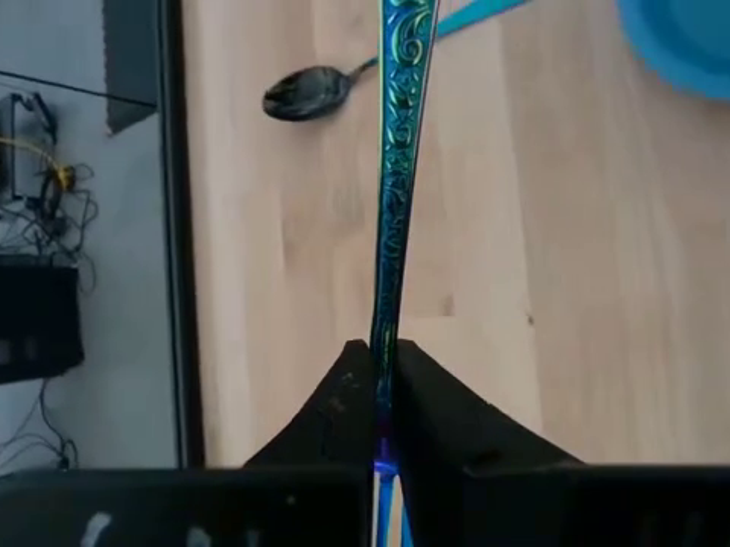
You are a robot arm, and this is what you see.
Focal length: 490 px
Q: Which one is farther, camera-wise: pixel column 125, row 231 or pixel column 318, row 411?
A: pixel column 125, row 231
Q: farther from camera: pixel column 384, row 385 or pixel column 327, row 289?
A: pixel column 327, row 289
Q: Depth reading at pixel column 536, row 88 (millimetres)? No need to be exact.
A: 288
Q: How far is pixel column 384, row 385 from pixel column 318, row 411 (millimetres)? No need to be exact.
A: 20
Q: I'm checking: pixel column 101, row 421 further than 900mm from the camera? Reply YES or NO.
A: YES
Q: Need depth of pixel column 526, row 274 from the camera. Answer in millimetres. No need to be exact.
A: 289
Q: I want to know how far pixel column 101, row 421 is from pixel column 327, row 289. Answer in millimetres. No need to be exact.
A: 2094
